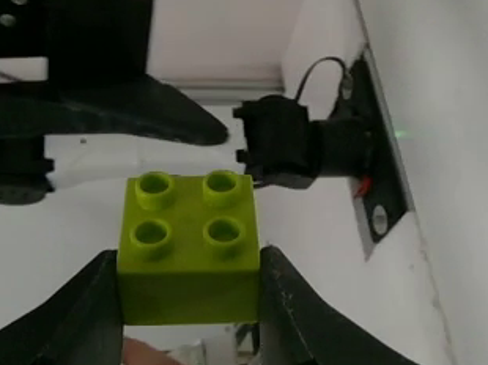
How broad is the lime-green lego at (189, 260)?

3.2 cm.

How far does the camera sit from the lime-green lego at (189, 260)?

14.1 cm.

